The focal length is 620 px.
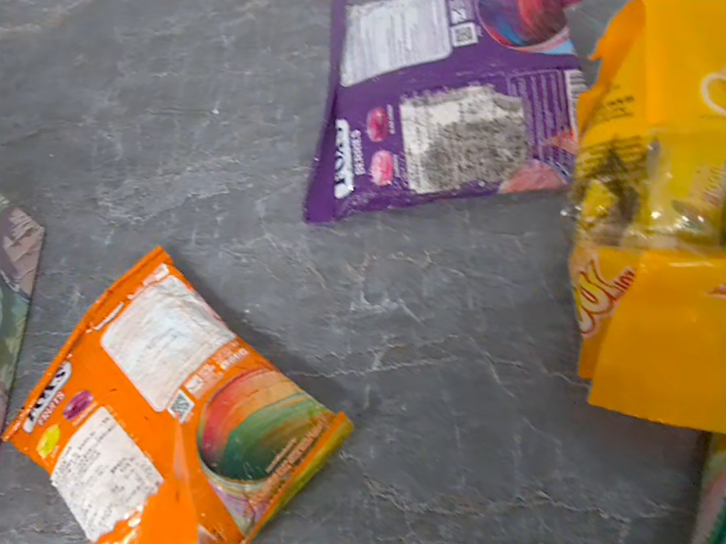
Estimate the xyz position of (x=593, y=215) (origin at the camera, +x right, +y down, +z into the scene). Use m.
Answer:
(0.092, -0.023, 0.298)

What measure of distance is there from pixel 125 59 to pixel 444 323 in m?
0.305

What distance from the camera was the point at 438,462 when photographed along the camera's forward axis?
30.5 cm

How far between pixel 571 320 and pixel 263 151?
19.2 centimetres

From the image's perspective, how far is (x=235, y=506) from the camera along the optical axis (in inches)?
11.02

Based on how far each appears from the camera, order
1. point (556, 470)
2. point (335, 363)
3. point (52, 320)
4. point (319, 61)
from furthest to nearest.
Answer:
point (319, 61) → point (52, 320) → point (335, 363) → point (556, 470)

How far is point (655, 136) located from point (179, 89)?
28.9cm

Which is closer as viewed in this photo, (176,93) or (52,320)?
(52,320)

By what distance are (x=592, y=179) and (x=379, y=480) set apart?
0.512ft

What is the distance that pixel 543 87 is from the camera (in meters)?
0.346

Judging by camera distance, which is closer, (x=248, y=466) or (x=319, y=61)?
(x=248, y=466)

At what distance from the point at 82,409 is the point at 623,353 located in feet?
0.811

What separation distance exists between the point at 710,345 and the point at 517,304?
0.081 metres

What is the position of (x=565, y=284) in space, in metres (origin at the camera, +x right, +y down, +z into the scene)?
(0.090, 0.005, 0.331)

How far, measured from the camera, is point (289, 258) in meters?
0.358

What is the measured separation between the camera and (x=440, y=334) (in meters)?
0.329

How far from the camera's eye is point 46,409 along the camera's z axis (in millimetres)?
313

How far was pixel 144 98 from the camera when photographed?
42.8cm

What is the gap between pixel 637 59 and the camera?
29.0 centimetres

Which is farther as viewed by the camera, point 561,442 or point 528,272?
point 528,272

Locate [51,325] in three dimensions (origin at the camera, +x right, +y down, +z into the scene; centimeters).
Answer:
(-19.6, 3.3, 36.2)

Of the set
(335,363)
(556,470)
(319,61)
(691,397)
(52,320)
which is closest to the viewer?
(691,397)

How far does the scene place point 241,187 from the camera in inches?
15.05
